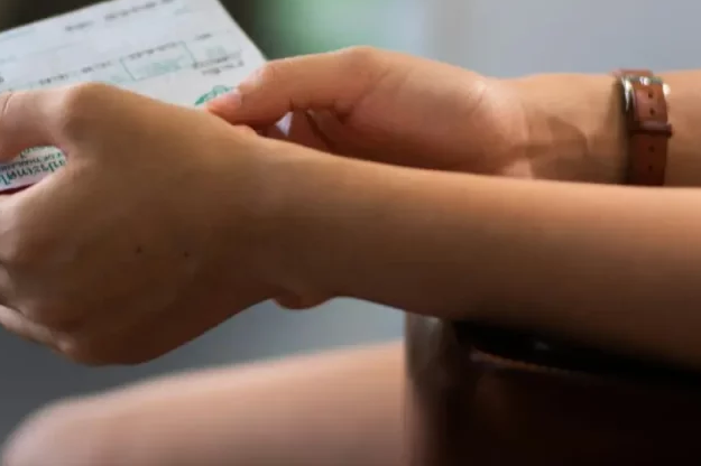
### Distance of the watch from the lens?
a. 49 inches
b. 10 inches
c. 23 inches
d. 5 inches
c

